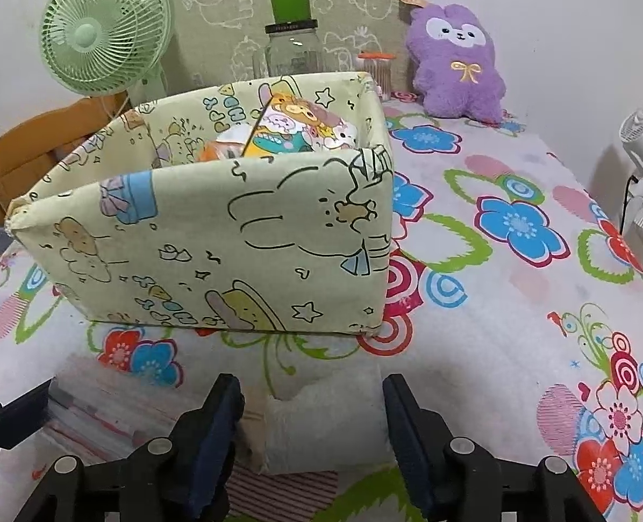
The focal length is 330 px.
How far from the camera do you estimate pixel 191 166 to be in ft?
0.340

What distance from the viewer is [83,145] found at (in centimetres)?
17.6

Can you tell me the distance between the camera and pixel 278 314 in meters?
0.151

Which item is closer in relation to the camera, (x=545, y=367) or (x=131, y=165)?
(x=545, y=367)

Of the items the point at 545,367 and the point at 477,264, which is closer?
the point at 545,367

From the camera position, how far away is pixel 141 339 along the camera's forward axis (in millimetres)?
173

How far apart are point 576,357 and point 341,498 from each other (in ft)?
0.474

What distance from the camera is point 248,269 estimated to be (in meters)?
0.133

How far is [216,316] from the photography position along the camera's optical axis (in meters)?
0.157

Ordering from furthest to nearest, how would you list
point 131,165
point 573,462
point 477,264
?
point 131,165 > point 477,264 > point 573,462

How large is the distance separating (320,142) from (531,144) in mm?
346

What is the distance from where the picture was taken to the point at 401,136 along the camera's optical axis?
35.5cm

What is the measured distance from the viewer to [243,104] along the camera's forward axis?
0.224 meters

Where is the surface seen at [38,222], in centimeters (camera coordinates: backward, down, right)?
(-11.3, -2.3, -13.2)

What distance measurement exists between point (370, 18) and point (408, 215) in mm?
432

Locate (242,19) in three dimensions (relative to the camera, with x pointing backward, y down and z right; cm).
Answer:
(-45.8, -43.2, -13.2)

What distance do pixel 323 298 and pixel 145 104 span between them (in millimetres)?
222
